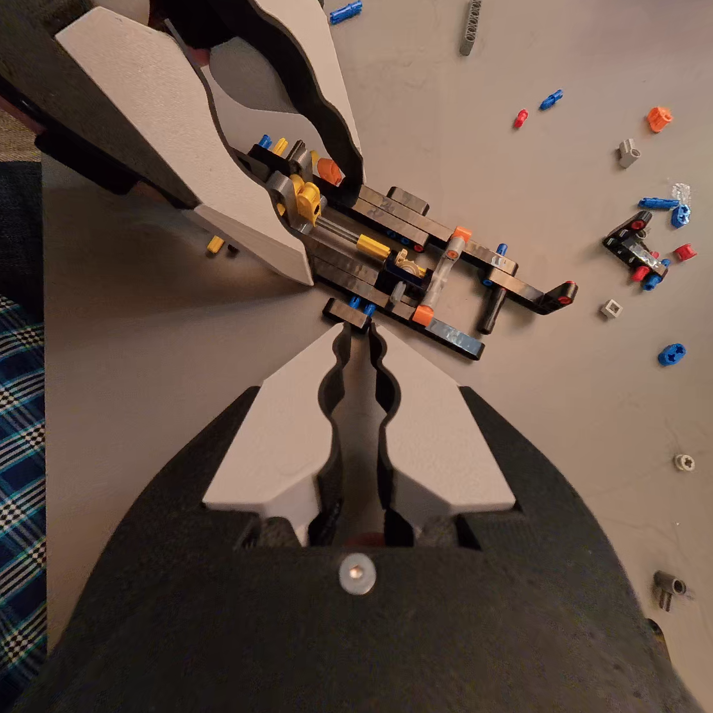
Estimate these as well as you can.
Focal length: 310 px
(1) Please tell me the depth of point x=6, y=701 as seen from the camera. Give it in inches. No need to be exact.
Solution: About 4 in.
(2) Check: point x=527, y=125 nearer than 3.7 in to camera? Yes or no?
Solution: no
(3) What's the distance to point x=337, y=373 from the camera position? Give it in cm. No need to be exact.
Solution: The camera is 10 cm from point x=337, y=373.
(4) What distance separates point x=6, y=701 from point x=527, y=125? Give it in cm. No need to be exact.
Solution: About 37 cm.
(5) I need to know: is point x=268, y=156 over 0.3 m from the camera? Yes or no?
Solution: no
